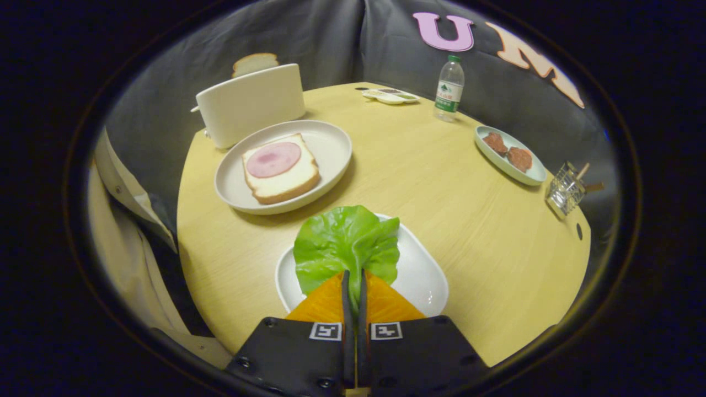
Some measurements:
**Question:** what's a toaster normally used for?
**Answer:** It's used to brown slices of bread with heat.

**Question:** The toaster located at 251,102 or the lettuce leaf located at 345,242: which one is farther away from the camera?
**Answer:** the toaster

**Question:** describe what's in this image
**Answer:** A gripper is holding a green lettuce leaf over a white dish on a wooden table, with a toaster, a plate of bread topped with a pink round slice, a bottle and a dish of brownish-red pieces around it.

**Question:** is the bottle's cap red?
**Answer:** No, the cap is green.

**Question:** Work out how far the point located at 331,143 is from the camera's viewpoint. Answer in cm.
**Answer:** 27.4 centimetres

